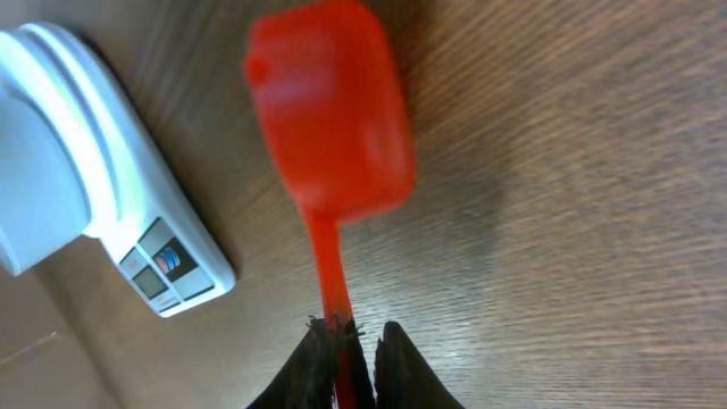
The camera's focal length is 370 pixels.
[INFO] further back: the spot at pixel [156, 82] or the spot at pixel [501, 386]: The spot at pixel [156, 82]
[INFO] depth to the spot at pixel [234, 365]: 31.1 cm
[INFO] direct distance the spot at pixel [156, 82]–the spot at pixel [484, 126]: 19.5 cm
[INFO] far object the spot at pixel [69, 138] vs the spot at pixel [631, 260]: The spot at pixel [69, 138]
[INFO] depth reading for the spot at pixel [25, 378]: 78.9 cm
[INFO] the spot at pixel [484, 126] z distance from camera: 11.1 cm
